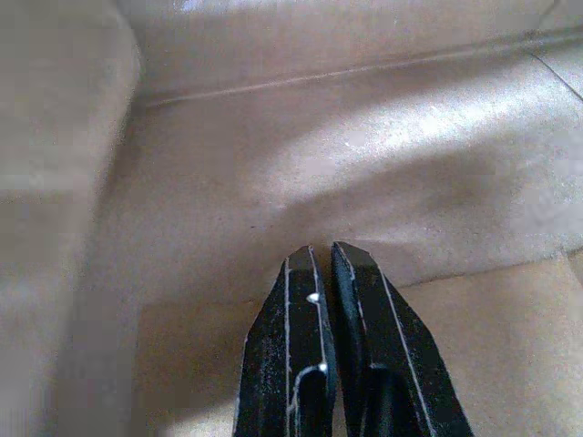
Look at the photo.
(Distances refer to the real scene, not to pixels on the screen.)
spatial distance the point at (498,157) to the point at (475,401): 0.082 m
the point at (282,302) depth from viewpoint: 0.073 m
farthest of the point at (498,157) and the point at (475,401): The point at (498,157)
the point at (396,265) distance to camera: 0.106 m
